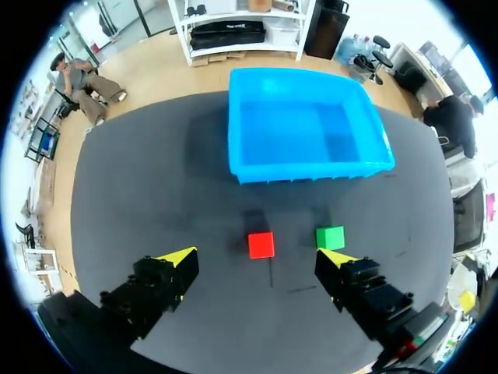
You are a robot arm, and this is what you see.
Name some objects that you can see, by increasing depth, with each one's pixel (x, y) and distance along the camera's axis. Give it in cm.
red cube: [261, 245]; 18.6 cm
green cube: [329, 238]; 19.0 cm
blue plastic bin: [285, 124]; 25.0 cm

